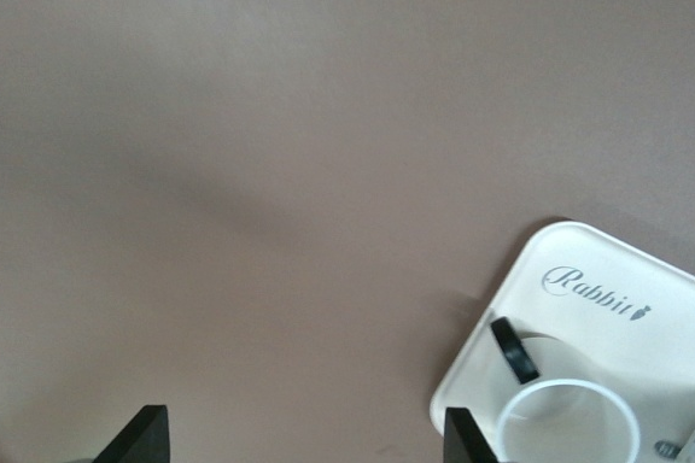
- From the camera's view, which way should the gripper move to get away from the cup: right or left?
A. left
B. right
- A
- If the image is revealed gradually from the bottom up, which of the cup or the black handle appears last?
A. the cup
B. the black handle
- B
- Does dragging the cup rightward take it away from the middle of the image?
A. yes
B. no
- A
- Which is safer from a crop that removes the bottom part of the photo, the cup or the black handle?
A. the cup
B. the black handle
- B
